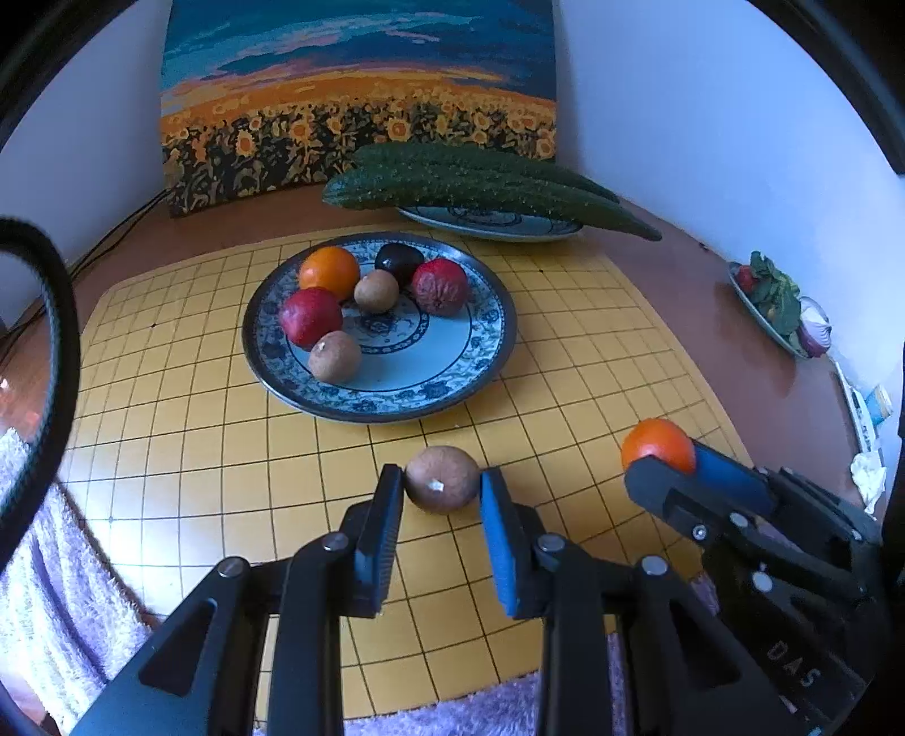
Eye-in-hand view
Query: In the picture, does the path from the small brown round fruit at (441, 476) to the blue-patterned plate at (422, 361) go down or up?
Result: Up
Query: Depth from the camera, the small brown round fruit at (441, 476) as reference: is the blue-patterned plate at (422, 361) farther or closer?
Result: Farther
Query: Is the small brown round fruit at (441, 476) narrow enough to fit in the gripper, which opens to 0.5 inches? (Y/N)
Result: N
